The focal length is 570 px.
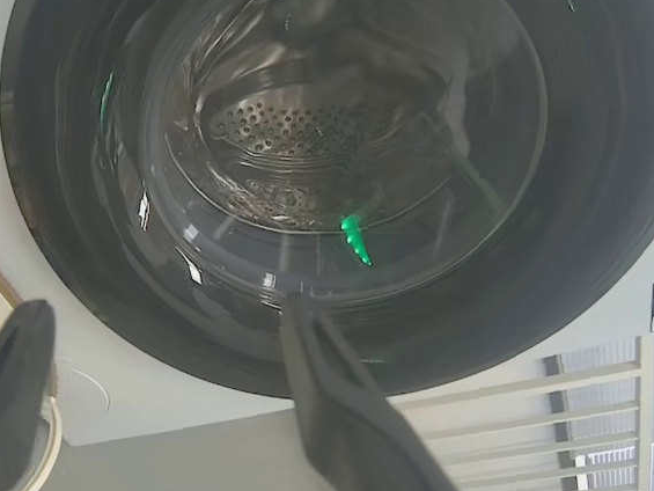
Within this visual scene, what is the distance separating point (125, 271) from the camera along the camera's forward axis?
474mm

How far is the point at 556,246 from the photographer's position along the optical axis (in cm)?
49.8

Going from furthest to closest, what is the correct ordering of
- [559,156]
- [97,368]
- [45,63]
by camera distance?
[97,368]
[559,156]
[45,63]

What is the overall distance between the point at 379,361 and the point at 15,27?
0.404 meters

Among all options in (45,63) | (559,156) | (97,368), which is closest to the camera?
(45,63)

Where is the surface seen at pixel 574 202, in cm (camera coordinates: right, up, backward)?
(17.7, 3.3, -48.0)

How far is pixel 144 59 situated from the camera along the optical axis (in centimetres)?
38.4

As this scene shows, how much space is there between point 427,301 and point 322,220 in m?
0.114

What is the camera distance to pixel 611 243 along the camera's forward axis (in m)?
0.477

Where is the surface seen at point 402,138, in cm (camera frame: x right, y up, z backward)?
(6.0, 8.9, -50.4)

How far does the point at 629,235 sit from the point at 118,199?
1.233ft

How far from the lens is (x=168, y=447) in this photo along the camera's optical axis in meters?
1.005

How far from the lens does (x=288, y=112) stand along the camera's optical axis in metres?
0.488

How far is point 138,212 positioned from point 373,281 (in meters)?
0.221

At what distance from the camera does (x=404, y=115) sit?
1.613 ft

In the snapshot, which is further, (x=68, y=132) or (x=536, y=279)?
(x=536, y=279)

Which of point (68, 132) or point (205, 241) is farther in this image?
point (205, 241)

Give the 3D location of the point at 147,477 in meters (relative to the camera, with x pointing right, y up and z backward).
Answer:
(-0.285, -0.377, -0.913)

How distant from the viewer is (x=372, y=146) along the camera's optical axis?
51.1cm

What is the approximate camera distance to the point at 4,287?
49.6 centimetres

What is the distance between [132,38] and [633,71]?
0.323m

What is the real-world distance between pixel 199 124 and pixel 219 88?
0.116 ft

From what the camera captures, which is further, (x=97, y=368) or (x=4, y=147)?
(x=97, y=368)
